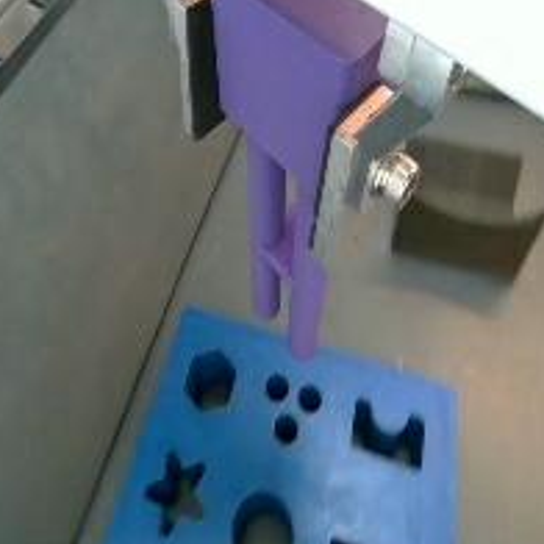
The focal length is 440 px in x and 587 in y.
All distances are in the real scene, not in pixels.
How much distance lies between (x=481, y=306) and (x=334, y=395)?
0.19 metres

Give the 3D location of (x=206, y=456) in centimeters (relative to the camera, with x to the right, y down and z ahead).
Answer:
(-4.9, 10.4, 32.5)

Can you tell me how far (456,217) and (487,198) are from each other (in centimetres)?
9.9

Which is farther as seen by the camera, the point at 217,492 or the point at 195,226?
the point at 195,226

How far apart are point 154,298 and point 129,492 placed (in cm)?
15.6

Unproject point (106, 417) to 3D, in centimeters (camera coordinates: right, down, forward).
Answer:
(-14.6, 9.7, 37.6)

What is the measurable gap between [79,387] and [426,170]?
0.40 metres

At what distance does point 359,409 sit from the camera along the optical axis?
353mm

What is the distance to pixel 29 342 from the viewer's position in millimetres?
338

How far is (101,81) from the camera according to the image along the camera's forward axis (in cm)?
42.5

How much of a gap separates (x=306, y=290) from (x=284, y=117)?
68 mm

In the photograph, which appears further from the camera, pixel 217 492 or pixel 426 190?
pixel 426 190

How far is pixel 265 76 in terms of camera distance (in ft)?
0.42

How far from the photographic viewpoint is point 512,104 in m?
0.57

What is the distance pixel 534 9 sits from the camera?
2.47 inches

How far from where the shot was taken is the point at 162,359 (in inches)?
16.50

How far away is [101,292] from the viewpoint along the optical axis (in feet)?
1.28

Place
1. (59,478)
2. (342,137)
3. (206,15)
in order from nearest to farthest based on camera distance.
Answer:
(342,137), (206,15), (59,478)

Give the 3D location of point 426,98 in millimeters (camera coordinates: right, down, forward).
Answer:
(34, -29, 98)

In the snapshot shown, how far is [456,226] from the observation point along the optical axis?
42.4 cm

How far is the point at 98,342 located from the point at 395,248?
0.31 meters

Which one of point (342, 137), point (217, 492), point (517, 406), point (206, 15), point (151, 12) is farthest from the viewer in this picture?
point (151, 12)

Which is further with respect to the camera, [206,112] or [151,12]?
[151,12]
